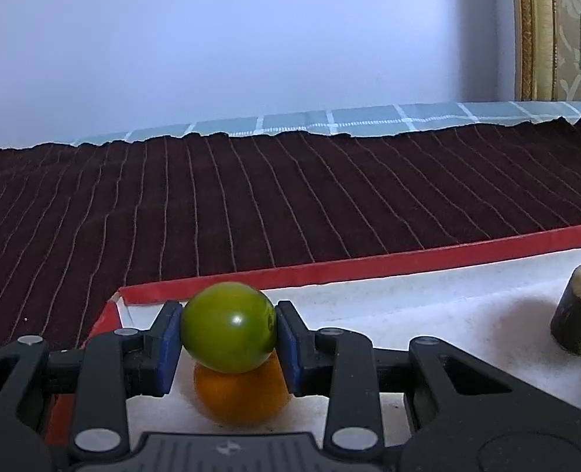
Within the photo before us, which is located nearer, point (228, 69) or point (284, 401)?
point (284, 401)

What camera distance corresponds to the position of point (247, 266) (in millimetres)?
280

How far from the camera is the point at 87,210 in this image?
1.191ft

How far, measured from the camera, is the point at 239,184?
0.38 metres

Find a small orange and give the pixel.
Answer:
[241, 396]

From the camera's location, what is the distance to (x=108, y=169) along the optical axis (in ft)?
1.45

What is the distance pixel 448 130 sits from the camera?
1.438 feet

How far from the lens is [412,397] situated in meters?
0.09

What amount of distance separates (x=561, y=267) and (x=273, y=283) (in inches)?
6.82

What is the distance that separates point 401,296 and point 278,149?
0.26 m

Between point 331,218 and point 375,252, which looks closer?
point 375,252

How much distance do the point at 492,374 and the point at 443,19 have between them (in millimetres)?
758

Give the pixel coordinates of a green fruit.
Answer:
(229,326)

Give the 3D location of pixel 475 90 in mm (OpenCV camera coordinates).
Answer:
(355, -262, 738)

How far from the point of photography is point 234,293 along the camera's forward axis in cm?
13.8

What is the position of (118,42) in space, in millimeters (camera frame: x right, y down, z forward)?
(-335, -385, 761)

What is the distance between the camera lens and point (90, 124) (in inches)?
33.95

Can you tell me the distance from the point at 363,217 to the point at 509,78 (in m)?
0.53

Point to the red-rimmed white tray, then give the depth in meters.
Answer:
[408, 271], 0.221 meters

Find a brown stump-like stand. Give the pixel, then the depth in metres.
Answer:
(580, 320), 0.175 metres

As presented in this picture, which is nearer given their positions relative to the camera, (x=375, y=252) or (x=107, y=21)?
(x=375, y=252)
